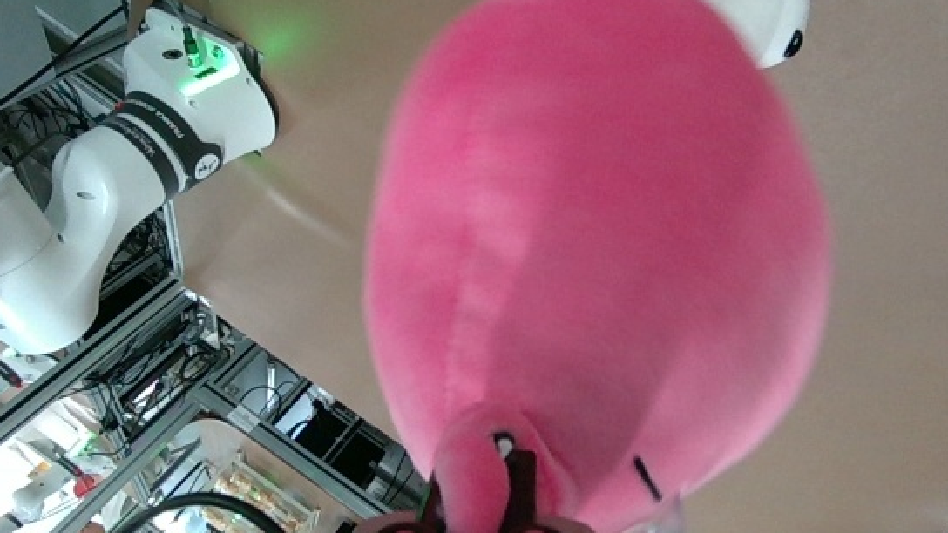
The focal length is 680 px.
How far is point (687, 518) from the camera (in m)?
1.057
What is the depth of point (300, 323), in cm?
128.6
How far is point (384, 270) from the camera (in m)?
0.178
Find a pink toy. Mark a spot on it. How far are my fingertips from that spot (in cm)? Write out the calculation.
Where the fingertips would meet: at (485, 518), depth ~ 16.4 cm
Pink toy: at (598, 248), depth ~ 16.6 cm
Ahead = object depth - fingertip depth = 16.6 - 16.4 = 0.2 cm
Right of the fingertips ~ 2.8 cm
Down from the fingertips ~ -6.6 cm
Total distance = sqrt(ahead**2 + right**2 + down**2) = sqrt(0.2**2 + 2.8**2 + (-6.6)**2) = 7.2 cm
